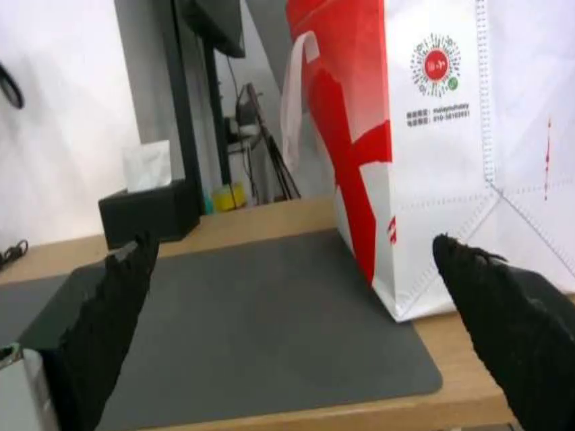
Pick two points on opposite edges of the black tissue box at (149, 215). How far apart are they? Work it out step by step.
Physical size ~ 22.8 cm
Edges: (103, 224), (198, 206)
Apparent size = sqrt((198 - 103)**2 + (224 - 206)**2) = 97 px
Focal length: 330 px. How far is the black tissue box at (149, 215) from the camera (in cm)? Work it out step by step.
Distance from the camera = focal length * physical size / apparent size = 330 * 22.8 / 97 = 77.6 cm
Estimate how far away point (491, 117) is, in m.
0.31
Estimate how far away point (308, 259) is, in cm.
54.9
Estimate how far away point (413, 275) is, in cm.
34.6
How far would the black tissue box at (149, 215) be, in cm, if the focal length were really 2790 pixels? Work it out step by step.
Distance from the camera = focal length * physical size / apparent size = 2790 * 22.8 / 97 = 655.8 cm
